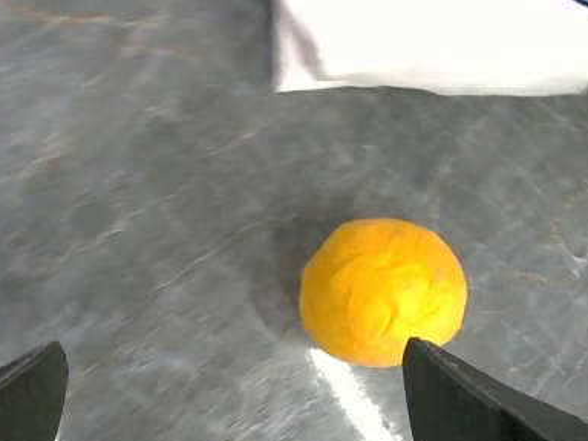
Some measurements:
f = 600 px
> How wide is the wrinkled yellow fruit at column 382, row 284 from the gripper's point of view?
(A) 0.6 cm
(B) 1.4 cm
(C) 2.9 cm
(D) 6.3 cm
(D) 6.3 cm
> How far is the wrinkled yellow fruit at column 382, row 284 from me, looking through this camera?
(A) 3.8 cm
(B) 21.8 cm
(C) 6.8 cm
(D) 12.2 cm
(B) 21.8 cm
